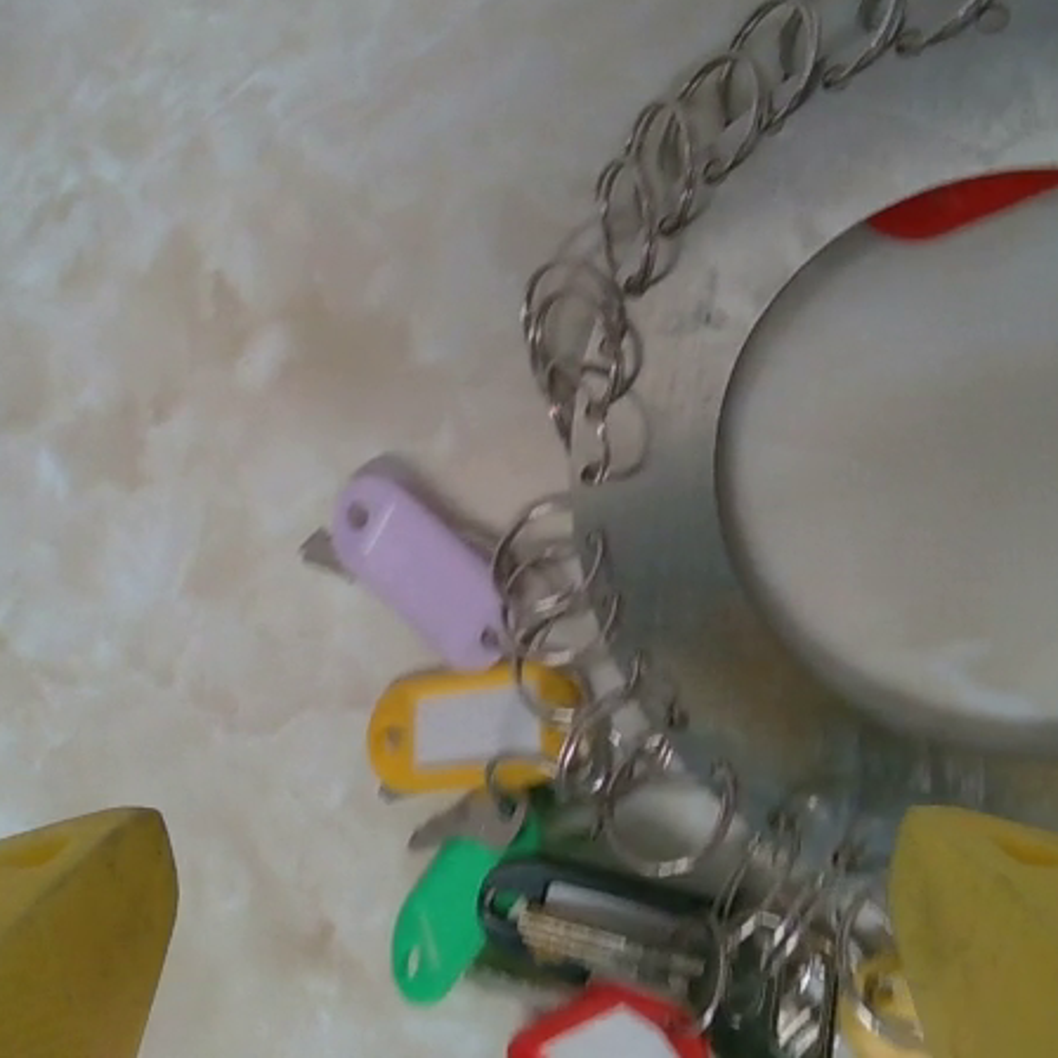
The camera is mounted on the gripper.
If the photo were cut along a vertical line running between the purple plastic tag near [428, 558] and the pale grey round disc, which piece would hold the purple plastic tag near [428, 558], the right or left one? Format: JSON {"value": "left"}
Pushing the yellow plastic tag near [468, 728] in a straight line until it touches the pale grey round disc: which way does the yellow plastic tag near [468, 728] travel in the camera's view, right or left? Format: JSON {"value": "right"}
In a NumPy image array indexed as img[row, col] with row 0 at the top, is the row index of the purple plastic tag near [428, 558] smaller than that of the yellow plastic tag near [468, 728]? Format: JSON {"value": "yes"}
